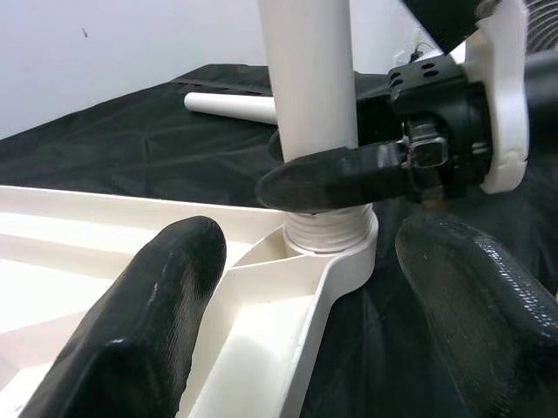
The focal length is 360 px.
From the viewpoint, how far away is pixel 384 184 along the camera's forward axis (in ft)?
0.466

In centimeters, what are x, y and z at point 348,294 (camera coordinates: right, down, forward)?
(3.8, 5.1, 20.0)

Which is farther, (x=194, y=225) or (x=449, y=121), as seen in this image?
(x=449, y=121)

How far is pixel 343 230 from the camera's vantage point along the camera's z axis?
6.79 inches

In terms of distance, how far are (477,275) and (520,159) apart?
9.0 cm

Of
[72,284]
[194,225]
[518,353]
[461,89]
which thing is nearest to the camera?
[518,353]

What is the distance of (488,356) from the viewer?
2.52 inches

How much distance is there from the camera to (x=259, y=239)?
21.2 centimetres

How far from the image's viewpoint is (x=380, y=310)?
18.8 cm

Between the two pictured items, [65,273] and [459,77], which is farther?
[65,273]

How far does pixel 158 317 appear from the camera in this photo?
0.059 metres

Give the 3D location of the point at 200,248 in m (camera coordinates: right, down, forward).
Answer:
(-0.019, 0.010, 0.084)

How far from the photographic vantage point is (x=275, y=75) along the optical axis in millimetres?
154

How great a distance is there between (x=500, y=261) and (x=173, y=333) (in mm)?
63

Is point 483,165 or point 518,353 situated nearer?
point 518,353

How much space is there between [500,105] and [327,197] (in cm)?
7.1

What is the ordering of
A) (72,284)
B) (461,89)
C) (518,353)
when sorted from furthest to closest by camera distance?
(72,284)
(461,89)
(518,353)

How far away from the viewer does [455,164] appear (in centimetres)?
14.1

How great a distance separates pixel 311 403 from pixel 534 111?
0.149 meters

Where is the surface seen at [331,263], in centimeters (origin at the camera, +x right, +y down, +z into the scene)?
(2.5, 2.8, 17.4)

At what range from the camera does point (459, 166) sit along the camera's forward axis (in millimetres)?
141

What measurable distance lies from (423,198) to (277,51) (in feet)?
0.282

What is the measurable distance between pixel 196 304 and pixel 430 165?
103mm
